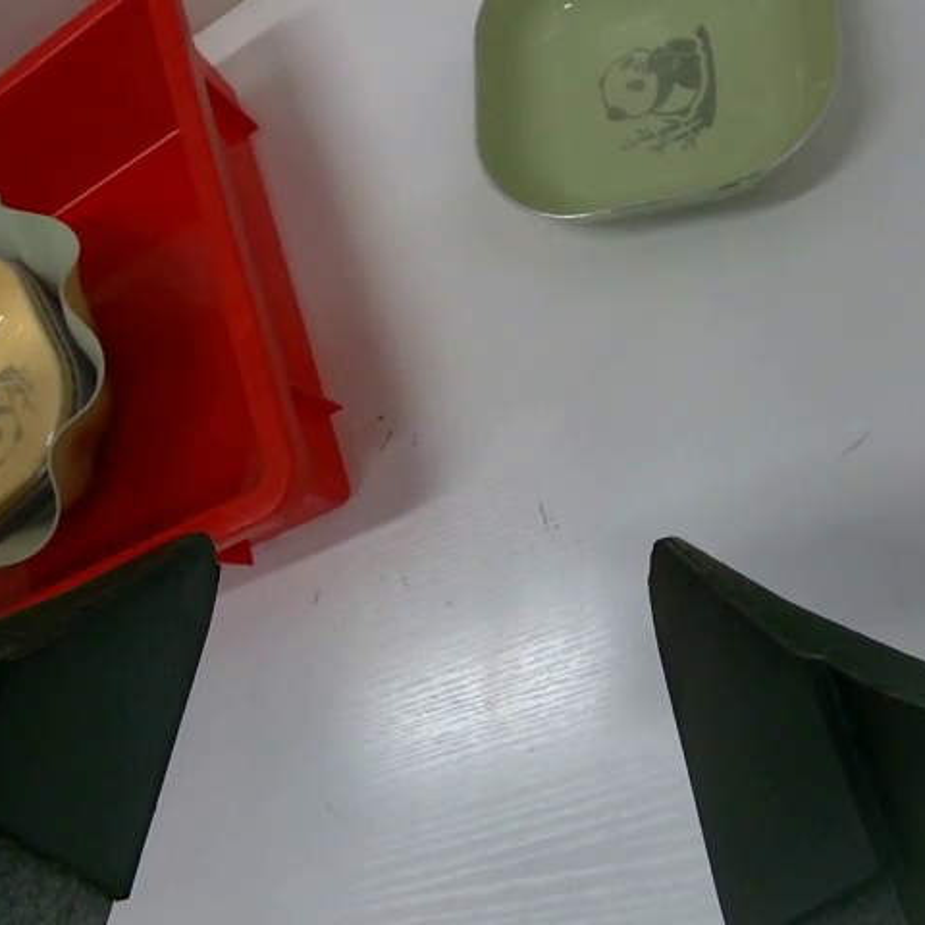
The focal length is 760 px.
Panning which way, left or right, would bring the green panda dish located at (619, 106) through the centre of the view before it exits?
right
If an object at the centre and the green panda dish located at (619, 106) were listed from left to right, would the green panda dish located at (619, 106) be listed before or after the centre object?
after
